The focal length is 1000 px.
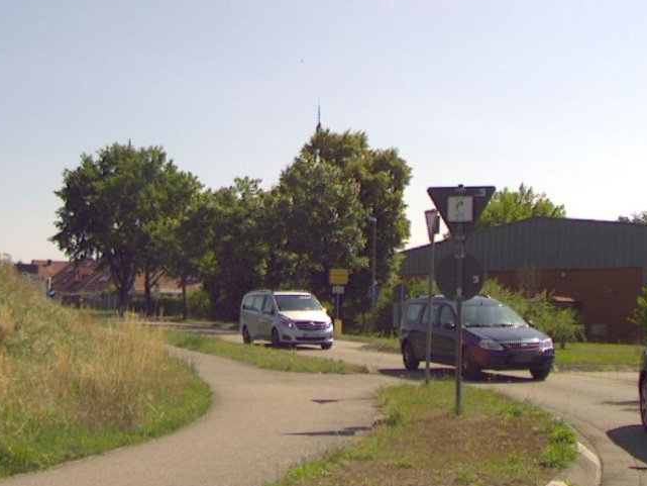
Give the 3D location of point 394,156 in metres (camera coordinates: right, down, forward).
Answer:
(3.83, -4.79, 59.83)

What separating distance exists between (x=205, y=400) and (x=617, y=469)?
643 centimetres

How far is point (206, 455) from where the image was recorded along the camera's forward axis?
9.41 meters

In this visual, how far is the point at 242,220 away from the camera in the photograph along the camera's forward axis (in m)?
60.5

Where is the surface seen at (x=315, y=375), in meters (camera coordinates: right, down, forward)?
(-0.21, 2.60, 20.54)

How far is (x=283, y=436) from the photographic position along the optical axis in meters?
10.8

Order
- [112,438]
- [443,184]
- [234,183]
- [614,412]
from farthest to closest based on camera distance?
[234,183] > [614,412] > [443,184] > [112,438]

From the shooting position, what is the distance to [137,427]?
11.1m

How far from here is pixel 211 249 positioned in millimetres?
60182

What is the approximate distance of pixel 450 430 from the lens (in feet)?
36.5

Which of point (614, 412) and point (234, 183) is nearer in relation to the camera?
point (614, 412)

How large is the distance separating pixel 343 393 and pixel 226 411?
128 inches

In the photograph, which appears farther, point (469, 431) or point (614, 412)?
point (614, 412)

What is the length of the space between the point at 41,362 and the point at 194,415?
2.23 meters

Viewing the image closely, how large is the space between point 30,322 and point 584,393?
9195 millimetres

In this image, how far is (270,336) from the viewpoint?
33627mm

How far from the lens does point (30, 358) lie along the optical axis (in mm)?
12743

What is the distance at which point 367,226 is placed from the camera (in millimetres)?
58033

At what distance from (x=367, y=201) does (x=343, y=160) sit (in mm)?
2998

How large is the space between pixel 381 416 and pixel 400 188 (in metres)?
46.2

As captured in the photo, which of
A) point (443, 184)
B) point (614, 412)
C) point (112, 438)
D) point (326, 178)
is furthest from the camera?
point (326, 178)

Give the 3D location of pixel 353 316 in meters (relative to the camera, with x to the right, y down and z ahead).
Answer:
(1.55, 4.09, 58.15)

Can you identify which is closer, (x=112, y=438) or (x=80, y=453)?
(x=80, y=453)
